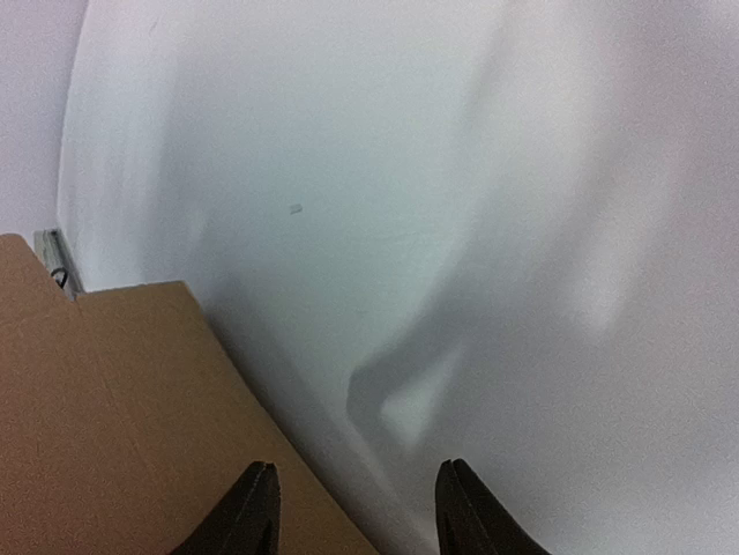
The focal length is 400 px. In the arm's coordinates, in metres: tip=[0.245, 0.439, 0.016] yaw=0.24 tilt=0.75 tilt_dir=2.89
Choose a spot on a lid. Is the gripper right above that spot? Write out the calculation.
Lid: pixel (105, 429)
Spot straight below the gripper: (402, 447)
Gap right in the image ≈ -0.058 m
Gap up in the image ≈ 0.009 m
Image right, in the arm's axes = (cos(yaw), sin(yaw)) = (cos(0.24), sin(0.24)) = (0.971, 0.238)
Image up, in the arm's axes = (-sin(yaw), cos(yaw)) = (-0.238, 0.971)
Move = gap right × image right + gap up × image up = -0.058 × (0.971, 0.238) + 0.009 × (-0.238, 0.971) = (-0.058, -0.005) m
New position = tip + move = (0.245, 0.439) + (-0.058, -0.005) = (0.187, 0.434) m
Distance to move = √((-0.058)² + (-0.005)²) = 0.058 m
Lined up (within 0.02 m)? 0.058 ≥ 0.02, so no
